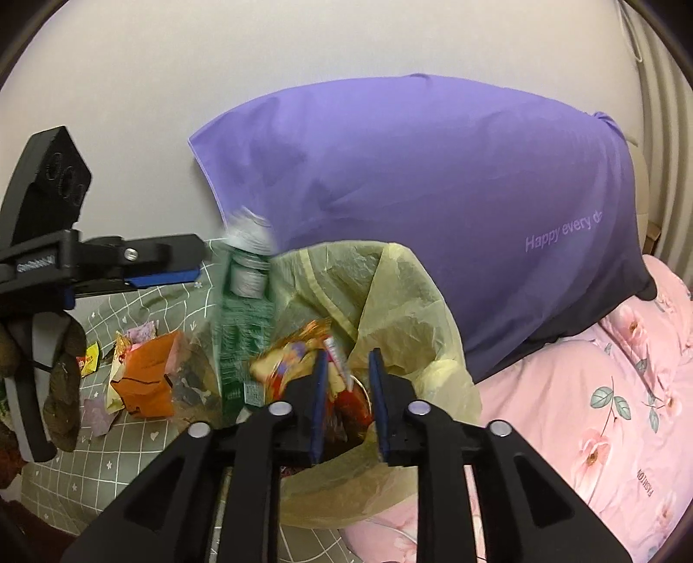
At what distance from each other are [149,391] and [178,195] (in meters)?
0.296

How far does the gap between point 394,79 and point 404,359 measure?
1.224 feet

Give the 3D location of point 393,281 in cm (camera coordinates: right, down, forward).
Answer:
(3.5, -0.8, 18.5)

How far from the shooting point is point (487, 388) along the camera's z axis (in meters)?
0.367

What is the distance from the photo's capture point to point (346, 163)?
27.2 centimetres

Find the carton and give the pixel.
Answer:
(243, 320)

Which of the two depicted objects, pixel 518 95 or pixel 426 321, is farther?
pixel 518 95

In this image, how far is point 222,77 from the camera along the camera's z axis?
0.878 ft

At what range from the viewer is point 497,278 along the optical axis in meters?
0.367

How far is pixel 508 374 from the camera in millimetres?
379

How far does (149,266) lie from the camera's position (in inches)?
4.22

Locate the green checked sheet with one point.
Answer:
[129,446]

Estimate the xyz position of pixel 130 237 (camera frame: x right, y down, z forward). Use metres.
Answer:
(-0.376, -0.096, 0.351)

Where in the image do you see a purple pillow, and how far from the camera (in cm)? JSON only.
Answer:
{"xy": [433, 208], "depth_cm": 30.3}

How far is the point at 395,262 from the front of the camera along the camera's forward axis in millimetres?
185

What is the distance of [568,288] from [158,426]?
0.720 m

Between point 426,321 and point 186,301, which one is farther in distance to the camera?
point 186,301

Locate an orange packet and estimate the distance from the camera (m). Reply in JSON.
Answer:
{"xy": [147, 381], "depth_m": 0.262}

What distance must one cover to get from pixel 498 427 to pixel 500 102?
0.469 meters

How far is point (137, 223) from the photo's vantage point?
34.5 cm
